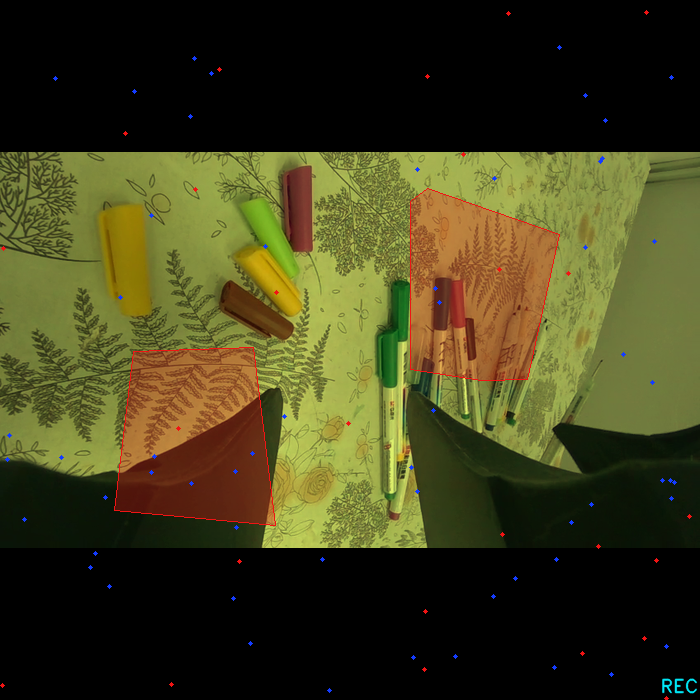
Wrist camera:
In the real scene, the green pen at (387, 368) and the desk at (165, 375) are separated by 14.1 cm, point to point.
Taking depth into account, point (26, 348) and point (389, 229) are 19.6 cm apart.
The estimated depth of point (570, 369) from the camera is 58.0 cm.
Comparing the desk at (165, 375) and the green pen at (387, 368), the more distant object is the green pen.
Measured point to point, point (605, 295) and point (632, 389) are 17.8 cm apart.
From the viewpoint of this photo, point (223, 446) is 8.6 cm away.
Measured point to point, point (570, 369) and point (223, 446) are 63.0 cm apart.
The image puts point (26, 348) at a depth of 12.6 cm.
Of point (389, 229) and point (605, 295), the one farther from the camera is point (605, 295).
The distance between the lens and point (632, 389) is 63.7 cm.
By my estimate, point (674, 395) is 59.8 cm from the camera.
